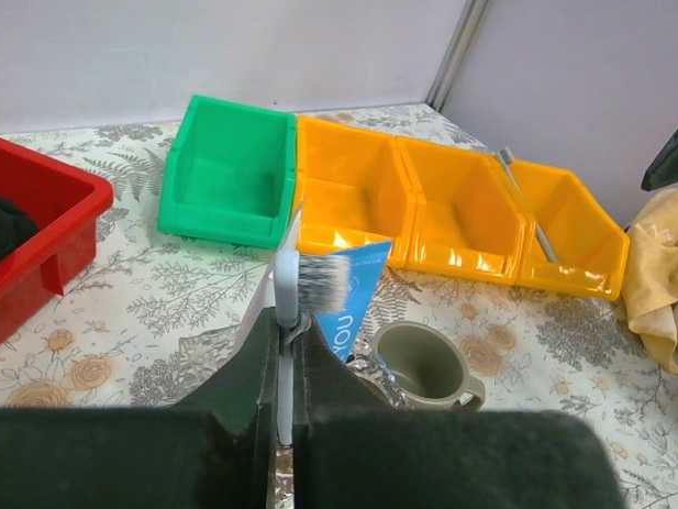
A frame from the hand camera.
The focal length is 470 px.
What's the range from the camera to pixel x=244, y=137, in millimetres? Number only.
551
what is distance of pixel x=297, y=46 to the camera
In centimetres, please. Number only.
70.0
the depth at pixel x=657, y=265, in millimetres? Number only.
564
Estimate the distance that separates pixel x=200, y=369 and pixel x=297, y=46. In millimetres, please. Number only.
531
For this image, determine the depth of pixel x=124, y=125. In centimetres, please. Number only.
58.4
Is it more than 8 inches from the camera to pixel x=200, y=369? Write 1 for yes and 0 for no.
1
